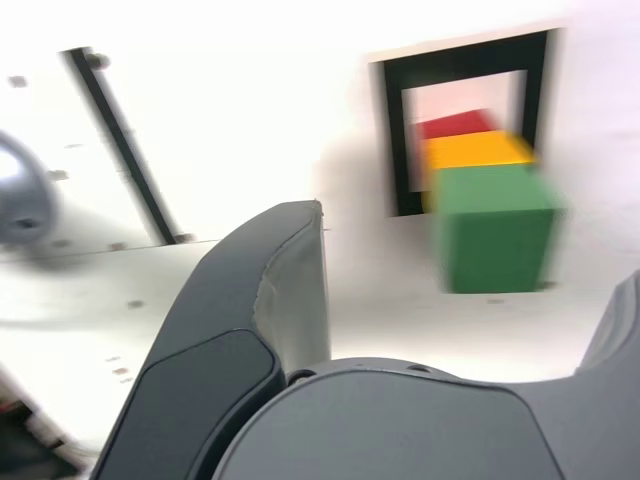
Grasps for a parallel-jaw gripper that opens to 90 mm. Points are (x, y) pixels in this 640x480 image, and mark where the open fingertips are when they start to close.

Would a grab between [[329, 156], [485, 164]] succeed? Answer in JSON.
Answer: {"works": false, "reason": "finger_hits_object"}

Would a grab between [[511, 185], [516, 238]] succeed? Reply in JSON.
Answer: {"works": false, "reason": "too_narrow"}

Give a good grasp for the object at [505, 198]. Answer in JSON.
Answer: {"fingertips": [[410, 250], [563, 172]]}

